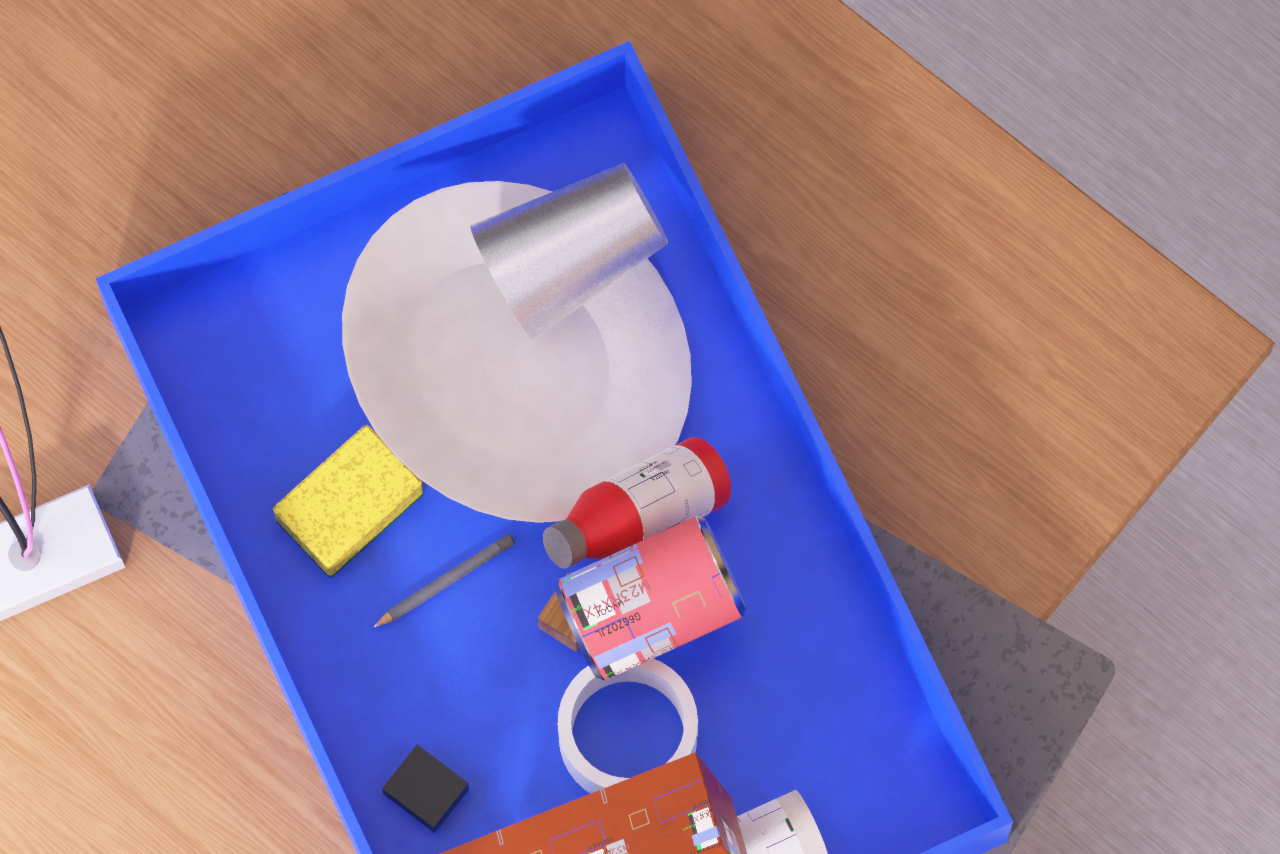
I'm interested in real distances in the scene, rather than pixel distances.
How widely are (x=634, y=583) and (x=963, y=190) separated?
0.404 meters

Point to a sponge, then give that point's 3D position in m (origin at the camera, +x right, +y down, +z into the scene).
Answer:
(348, 501), at (-0.198, 0.051, 3.943)

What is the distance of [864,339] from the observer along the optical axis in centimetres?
401.1

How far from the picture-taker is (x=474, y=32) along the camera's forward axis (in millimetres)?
4067

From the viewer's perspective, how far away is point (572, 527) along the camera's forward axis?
12.701 ft

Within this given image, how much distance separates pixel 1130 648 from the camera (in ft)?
15.296

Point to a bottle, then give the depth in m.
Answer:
[641,503], 3.887 m

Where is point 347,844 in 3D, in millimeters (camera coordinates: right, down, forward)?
(-197, 282, 3924)

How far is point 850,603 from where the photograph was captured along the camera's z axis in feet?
12.996

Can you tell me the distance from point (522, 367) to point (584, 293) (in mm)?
80

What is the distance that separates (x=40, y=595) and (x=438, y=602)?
0.270 metres

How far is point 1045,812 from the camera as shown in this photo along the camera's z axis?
462.9 centimetres

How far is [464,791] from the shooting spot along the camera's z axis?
3.917m

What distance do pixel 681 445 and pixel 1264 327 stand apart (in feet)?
3.067

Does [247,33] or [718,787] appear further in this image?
[247,33]

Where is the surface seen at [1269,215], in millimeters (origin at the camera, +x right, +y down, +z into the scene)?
(514, -173, 4752)

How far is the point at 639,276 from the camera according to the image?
4015mm
